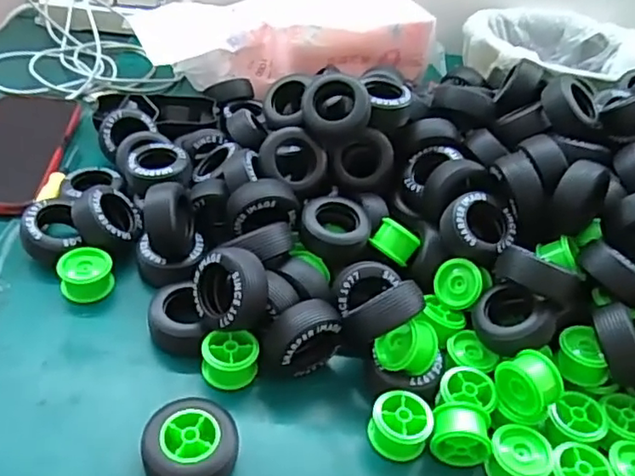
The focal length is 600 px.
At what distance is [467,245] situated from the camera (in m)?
0.402

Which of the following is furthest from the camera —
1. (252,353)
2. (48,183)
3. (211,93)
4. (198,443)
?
(211,93)

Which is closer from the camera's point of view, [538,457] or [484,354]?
[538,457]

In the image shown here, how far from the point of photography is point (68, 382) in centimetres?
35.8

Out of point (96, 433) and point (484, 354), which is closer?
point (96, 433)

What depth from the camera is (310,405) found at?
14.98 inches

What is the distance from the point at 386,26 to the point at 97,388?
48.3 cm

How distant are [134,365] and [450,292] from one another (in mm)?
211

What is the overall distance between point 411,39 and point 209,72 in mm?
228

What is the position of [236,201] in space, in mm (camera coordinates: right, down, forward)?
(-56, -25, 415)

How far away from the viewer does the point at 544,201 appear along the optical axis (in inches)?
15.79

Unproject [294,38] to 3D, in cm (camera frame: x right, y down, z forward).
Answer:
(-2.4, -21.0, 63.4)

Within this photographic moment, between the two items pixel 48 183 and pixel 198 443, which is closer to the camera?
pixel 198 443

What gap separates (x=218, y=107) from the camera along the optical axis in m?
0.586

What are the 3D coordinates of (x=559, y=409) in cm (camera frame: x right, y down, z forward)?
(14.6, 10.4, 36.3)

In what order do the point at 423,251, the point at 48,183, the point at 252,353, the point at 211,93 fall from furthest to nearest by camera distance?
the point at 211,93 → the point at 48,183 → the point at 423,251 → the point at 252,353

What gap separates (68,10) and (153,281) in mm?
473

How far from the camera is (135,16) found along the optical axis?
0.630 metres

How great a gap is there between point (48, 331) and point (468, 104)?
351 mm

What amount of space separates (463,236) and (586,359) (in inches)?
4.17

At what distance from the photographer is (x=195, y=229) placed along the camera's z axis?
43.5 centimetres

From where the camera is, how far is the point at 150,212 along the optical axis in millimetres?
394
